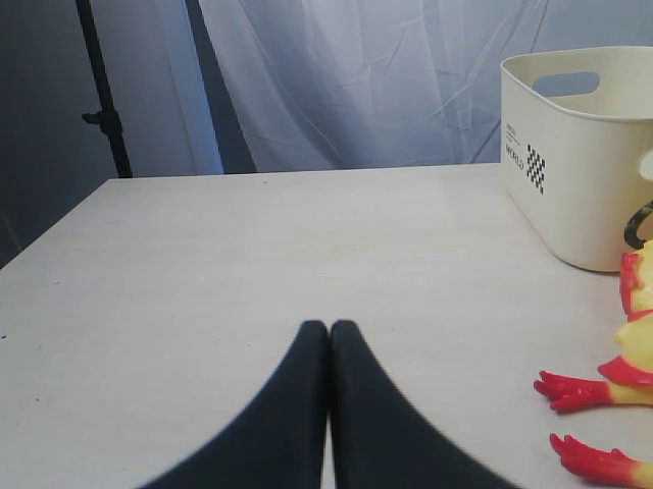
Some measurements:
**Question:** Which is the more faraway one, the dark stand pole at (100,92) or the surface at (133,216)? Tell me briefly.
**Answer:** That's the dark stand pole at (100,92).

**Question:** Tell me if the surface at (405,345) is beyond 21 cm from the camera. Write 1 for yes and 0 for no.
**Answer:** 1

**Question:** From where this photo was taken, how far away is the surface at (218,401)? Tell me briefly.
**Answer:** I'd say 36.7 cm.

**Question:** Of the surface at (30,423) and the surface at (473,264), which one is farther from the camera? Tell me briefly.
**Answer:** It would be the surface at (473,264).

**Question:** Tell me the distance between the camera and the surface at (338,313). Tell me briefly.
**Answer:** I'd estimate 44.0 cm.

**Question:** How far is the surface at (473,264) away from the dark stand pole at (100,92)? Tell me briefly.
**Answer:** Straight line: 66.0 cm.

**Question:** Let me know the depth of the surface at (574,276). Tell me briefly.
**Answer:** 45.3 cm, roughly.

